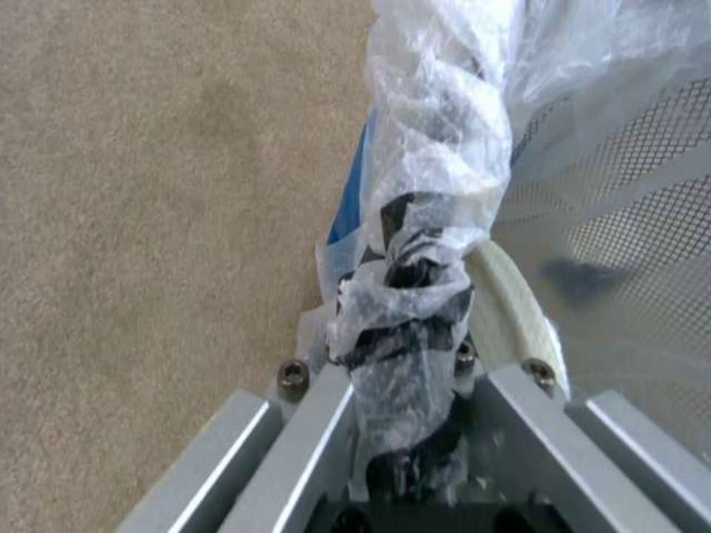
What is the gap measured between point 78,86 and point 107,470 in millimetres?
268

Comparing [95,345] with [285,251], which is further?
[285,251]

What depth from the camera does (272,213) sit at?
37.6 centimetres

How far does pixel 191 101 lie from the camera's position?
14.71 inches

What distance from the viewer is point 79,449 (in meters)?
0.29

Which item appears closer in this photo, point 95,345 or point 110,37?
point 95,345

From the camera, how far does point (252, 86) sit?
0.40 metres

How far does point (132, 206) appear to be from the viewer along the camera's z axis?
334mm

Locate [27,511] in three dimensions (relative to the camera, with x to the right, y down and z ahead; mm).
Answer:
(-253, 138, 272)

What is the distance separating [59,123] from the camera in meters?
0.33

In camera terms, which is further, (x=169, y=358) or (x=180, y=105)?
(x=180, y=105)

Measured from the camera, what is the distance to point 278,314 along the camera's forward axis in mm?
358

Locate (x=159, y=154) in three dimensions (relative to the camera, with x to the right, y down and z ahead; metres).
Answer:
(-0.195, -0.085, 0.352)

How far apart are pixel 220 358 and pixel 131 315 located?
0.266ft

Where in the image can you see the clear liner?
[436,186]

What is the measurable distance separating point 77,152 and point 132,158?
0.05 meters

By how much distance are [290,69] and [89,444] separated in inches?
13.41

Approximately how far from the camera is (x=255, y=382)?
339 mm
